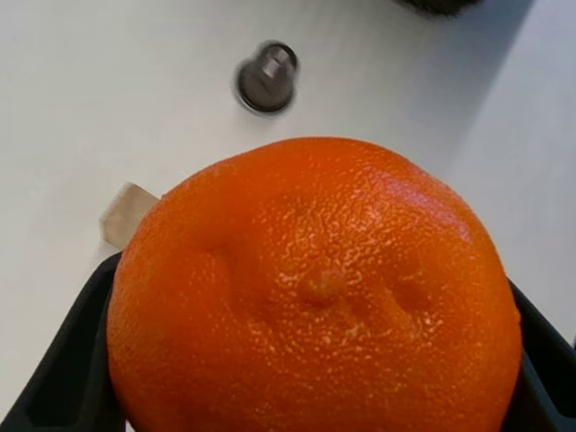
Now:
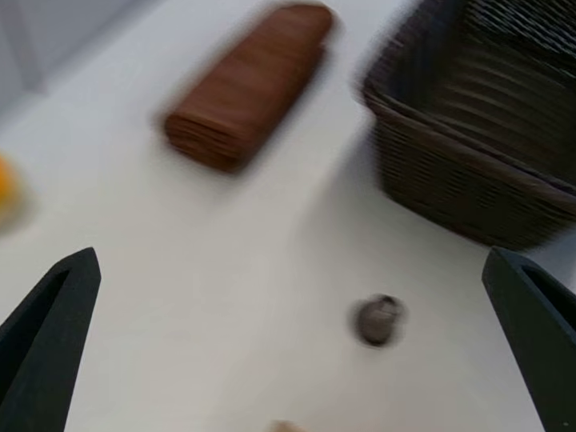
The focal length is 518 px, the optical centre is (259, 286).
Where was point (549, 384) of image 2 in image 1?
on the gripper
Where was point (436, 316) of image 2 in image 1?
[343, 84]
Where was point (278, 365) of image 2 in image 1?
[141, 129]
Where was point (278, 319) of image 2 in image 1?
[142, 73]
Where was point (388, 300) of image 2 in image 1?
[280, 48]
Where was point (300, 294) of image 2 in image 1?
[173, 44]
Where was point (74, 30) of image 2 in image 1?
out of view
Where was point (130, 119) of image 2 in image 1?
out of view
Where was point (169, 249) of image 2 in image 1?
out of view
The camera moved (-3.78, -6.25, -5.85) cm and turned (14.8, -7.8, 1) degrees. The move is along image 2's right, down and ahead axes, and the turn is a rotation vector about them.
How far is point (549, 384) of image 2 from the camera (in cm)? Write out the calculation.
Same point in image 1: it moves with the camera, so can't triangulate
Depth by eye: about 9.7 cm
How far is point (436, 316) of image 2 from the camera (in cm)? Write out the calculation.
Same point in image 1: (343, 84)
Lens distortion: small
Corrected for the turn = (343, 84) rotated by (-14.8, 7.8, -1) degrees = (408, 221)
Parallax in y = 221 - 316 = -95 px
Pixels from centre = 221 - 286 = -65 px
Depth = (focal length * move down - pixels from centre * move ahead) / parallax = (518 * (-6.25) - (-65) * (-5.85)) / (-95) = (-3237.5 - 380.25) / (-95) = -3617.75 / (-95) = 38.1 cm
